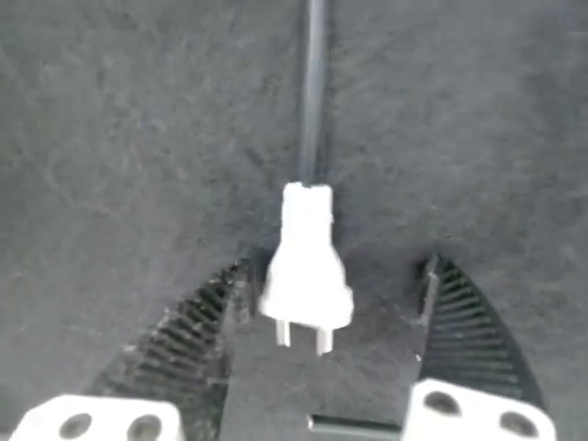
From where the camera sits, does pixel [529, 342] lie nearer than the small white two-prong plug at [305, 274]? no
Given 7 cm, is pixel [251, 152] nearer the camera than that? no
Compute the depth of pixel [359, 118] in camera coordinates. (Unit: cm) 10.6 cm
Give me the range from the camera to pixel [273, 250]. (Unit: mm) 131 mm
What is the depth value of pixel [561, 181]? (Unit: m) 0.110 m
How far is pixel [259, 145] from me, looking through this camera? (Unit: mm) 113 mm
